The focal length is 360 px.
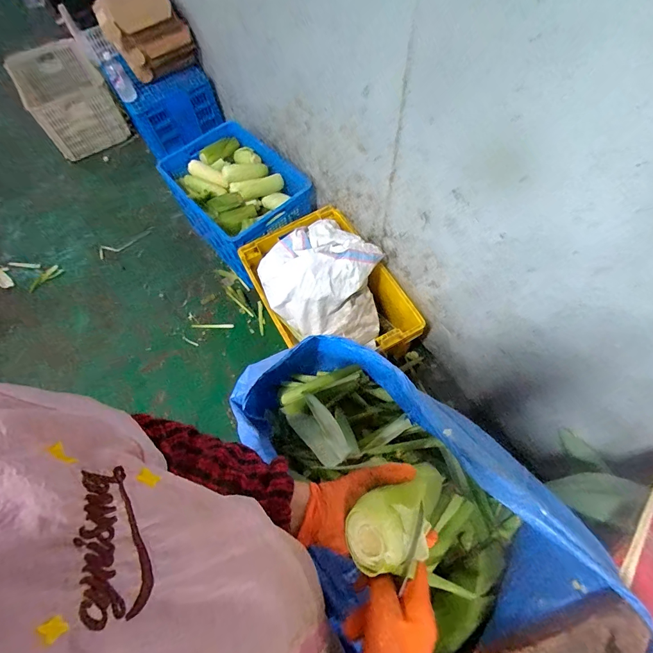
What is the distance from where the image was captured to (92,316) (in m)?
1.557

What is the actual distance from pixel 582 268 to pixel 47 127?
2494mm

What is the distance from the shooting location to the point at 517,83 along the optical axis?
58.5 cm

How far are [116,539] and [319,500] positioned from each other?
26.2cm

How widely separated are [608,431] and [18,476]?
1.027 meters

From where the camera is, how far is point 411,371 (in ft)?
4.496

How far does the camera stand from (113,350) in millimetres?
1519

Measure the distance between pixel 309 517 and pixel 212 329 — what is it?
4.151 feet

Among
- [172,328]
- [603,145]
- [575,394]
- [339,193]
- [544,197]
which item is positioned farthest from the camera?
[172,328]

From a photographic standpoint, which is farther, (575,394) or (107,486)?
(575,394)

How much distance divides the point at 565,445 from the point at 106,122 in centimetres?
261.6

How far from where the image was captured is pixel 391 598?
349 mm

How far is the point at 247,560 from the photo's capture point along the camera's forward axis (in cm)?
23.1

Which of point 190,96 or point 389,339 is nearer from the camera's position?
point 389,339

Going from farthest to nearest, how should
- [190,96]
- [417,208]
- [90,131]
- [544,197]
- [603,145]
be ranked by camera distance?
1. [90,131]
2. [190,96]
3. [417,208]
4. [544,197]
5. [603,145]

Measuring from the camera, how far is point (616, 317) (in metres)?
0.647

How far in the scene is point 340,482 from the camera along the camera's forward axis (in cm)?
42.7

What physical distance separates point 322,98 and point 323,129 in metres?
0.102

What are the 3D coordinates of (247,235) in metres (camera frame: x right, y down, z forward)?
(-0.301, -0.348, 1.366)

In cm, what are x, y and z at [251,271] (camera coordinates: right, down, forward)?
(-28.1, -20.4, 133.8)

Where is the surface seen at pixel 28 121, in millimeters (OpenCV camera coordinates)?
(-1606, -1104, 1936)

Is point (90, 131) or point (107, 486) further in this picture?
point (90, 131)

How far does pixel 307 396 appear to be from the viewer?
2.473 feet
